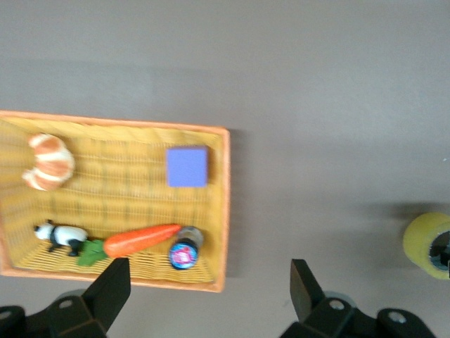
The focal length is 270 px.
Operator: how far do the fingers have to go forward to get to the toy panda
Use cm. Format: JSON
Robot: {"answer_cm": 32}
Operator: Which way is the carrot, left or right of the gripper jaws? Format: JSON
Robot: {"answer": "left"}
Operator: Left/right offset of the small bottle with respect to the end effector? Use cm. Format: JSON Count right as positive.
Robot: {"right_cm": -6}
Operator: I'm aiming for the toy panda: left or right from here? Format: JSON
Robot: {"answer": "left"}
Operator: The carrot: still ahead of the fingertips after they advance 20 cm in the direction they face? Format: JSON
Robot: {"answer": true}
